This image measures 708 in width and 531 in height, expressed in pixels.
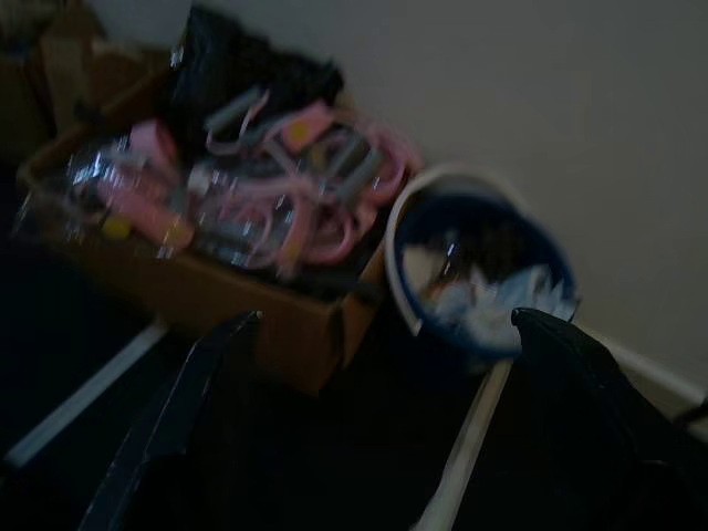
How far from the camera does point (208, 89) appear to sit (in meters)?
0.705

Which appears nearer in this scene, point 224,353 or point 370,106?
point 224,353

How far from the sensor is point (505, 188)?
2.473ft

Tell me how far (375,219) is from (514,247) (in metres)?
0.237

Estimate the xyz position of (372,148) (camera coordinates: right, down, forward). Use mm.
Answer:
(27, -164, 661)

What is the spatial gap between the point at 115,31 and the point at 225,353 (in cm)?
114.9

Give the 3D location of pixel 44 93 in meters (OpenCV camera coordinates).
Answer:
(-0.602, -0.325, 0.872)

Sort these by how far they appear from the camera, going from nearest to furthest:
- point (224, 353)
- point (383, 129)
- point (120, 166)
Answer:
point (224, 353) < point (120, 166) < point (383, 129)

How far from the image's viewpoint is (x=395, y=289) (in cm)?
62.5

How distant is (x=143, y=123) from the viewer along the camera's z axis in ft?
2.496

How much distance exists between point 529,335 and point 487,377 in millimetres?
817

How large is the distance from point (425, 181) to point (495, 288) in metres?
0.201

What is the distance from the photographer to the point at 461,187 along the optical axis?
75.1 centimetres

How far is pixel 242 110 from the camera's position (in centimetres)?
69.5

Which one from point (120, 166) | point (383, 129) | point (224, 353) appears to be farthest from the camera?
point (383, 129)

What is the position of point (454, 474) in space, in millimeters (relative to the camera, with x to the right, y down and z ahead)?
(168, 357, 750)

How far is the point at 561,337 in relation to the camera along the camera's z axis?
91mm

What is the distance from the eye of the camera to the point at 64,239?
58.5 centimetres

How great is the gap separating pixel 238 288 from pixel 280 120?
9.94 inches

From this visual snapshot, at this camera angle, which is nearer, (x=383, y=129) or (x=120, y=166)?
(x=120, y=166)

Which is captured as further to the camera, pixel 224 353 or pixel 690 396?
pixel 690 396

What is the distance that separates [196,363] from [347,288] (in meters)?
0.515

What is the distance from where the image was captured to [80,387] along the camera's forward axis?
765 mm
